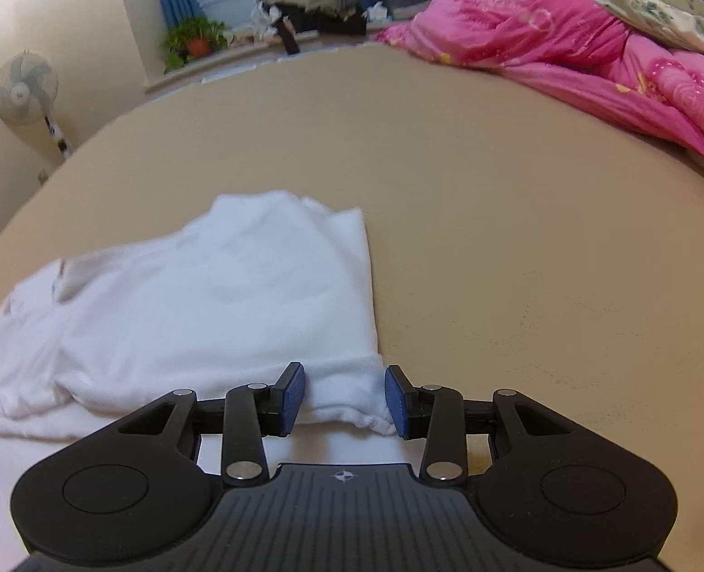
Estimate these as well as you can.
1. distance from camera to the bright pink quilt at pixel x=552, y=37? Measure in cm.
47.5 centimeters
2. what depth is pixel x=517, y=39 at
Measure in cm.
52.3 centimeters
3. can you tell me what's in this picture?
a black gripper is held over some folded white cloth on a tan surface, with bright pink bedding, a fan and a potted plant further back.
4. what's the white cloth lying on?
a flat tan surface
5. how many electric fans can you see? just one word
one
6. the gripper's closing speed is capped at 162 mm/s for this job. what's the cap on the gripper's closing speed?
it's capped at 162 mm/s.
